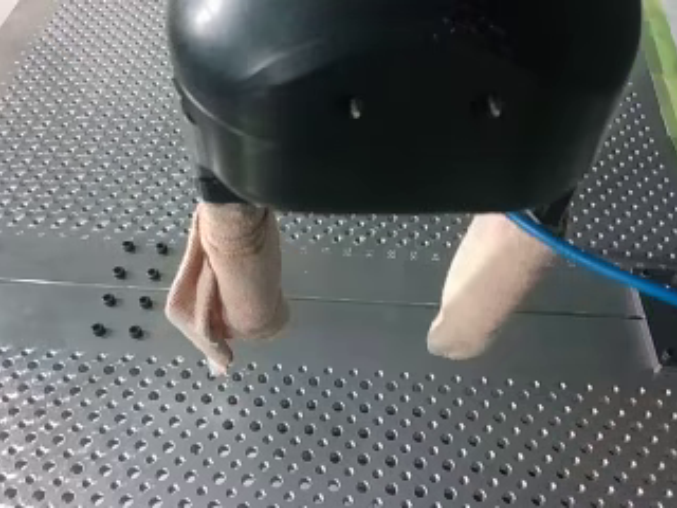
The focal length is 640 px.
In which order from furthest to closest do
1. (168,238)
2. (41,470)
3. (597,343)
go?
(168,238) > (597,343) > (41,470)

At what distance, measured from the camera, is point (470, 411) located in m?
0.481

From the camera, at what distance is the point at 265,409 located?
0.479m

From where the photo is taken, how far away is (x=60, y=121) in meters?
0.692

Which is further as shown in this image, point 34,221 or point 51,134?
point 51,134

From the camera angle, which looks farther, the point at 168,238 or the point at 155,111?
the point at 155,111

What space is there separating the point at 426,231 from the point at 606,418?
0.220m

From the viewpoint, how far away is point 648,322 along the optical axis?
53.2 centimetres

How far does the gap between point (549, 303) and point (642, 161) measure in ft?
0.729

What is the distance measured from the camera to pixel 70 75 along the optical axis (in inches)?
29.42

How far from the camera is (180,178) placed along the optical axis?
0.639 m

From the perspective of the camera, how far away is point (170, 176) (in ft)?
2.101

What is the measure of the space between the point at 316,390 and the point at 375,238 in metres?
0.166

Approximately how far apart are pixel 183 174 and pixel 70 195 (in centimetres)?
10.8

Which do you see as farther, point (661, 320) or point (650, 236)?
point (650, 236)

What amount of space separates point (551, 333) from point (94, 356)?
1.208ft

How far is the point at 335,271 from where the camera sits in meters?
0.565

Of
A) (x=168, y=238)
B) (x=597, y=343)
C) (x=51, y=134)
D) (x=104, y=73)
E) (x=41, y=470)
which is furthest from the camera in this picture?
(x=104, y=73)

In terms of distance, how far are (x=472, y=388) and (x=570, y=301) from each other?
0.125 meters

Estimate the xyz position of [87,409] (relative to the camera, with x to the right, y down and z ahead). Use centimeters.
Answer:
(-18.7, 11.6, 47.5)

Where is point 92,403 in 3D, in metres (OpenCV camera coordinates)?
(-0.185, 0.112, 0.478)

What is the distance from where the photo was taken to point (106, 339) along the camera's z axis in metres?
0.515

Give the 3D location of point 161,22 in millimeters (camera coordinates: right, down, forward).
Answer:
(-224, -293, 823)
